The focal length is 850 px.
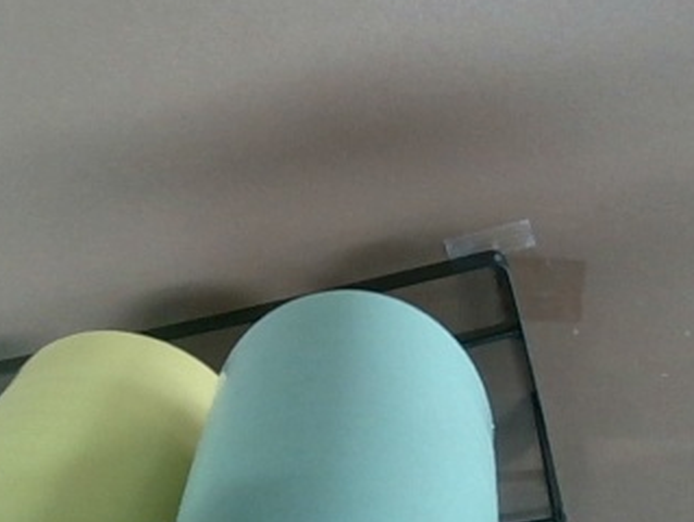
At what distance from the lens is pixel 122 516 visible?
181mm

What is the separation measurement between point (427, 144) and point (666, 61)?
0.270 ft

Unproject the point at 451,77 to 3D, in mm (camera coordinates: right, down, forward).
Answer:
(35, -61, 278)

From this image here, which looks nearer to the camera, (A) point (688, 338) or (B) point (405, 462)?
(B) point (405, 462)

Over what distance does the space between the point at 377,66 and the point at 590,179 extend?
81 mm

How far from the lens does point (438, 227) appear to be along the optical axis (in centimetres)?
29.4

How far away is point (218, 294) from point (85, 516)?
14.1 centimetres

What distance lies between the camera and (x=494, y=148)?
0.930 ft

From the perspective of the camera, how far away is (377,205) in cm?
29.4

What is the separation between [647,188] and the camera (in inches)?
11.08

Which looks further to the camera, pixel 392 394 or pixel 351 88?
pixel 351 88

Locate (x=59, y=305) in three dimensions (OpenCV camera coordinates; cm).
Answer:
(-10.7, 1.7, 31.9)

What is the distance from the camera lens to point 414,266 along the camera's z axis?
11.77 inches

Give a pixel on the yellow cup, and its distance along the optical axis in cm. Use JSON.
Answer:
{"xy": [40, 477], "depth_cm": 18.0}

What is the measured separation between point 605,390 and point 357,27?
0.515 ft

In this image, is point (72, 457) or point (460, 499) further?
point (72, 457)

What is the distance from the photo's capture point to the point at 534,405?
12.06 inches

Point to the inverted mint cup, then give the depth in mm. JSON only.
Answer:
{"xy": [333, 466], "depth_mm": 146}

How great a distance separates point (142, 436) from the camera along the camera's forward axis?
200 millimetres
